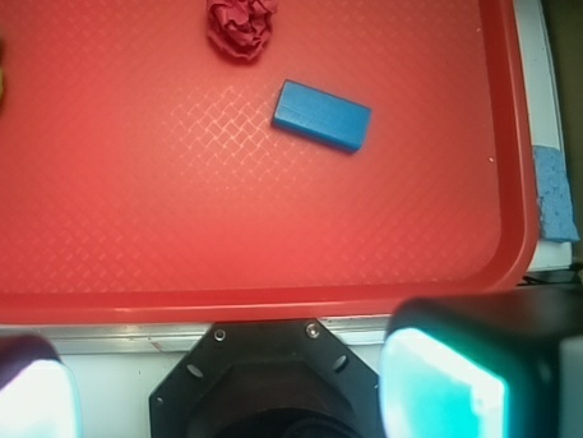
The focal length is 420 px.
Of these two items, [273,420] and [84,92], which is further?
[84,92]

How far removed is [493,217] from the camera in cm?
31.6

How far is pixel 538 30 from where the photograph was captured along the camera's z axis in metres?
0.34

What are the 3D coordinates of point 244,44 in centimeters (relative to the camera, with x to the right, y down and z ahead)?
(-3.0, -11.4, 27.0)

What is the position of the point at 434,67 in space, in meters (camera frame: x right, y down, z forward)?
(0.104, -0.110, 0.314)

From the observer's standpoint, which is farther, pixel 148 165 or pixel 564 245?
pixel 564 245

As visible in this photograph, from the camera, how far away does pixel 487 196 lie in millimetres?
316

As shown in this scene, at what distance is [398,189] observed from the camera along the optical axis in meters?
0.30

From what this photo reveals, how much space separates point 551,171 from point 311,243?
0.19 metres

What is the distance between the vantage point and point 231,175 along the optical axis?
286 millimetres

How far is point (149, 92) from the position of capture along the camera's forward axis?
0.918ft

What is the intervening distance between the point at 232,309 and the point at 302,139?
12.5 cm

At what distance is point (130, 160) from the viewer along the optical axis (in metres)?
0.28

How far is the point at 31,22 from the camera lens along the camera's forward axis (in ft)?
0.88

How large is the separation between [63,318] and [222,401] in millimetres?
119

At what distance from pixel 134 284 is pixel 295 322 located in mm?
110

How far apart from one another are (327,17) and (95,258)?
236mm

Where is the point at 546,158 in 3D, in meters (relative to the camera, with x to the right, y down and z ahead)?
(0.188, -0.044, 0.322)

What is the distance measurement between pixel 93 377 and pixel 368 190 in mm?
227

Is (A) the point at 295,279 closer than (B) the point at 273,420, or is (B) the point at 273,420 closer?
(B) the point at 273,420

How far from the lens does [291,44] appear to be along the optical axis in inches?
11.71

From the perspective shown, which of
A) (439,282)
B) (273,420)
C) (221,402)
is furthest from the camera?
(439,282)

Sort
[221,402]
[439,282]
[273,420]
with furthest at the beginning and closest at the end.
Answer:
[439,282] > [221,402] > [273,420]
